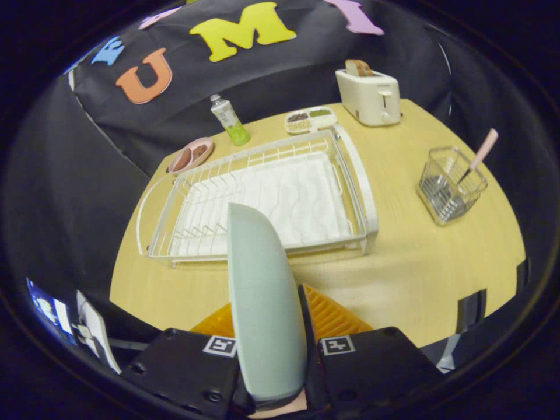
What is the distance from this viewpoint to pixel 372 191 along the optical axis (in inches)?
12.25

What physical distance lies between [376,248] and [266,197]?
0.229 m

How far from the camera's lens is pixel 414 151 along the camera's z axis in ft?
1.146

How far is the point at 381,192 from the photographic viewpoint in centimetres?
30.5

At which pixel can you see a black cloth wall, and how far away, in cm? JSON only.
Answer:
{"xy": [279, 76], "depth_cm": 51.3}

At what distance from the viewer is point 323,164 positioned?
1.281 ft

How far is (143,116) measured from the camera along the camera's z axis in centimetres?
58.8

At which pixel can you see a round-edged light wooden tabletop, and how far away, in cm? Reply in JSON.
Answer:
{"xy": [408, 262], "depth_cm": 21.0}

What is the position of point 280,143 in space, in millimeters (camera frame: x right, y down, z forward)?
(1, -166, 384)

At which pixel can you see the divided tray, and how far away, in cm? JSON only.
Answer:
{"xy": [311, 121], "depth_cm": 53.5}

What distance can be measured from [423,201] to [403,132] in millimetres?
292

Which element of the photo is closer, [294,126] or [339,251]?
[339,251]

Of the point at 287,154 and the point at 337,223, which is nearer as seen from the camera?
the point at 337,223

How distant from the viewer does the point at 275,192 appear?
0.374m

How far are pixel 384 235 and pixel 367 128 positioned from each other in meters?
0.393

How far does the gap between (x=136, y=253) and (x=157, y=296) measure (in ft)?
0.683

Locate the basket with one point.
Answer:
[451,185]

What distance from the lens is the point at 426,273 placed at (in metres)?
0.188

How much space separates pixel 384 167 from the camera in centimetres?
34.2

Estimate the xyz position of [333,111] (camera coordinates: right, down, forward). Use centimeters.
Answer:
(18.2, -39.3, 54.8)

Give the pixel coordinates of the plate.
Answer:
(261, 303)

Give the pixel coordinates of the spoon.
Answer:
(480, 155)

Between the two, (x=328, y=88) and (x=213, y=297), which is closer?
(x=213, y=297)
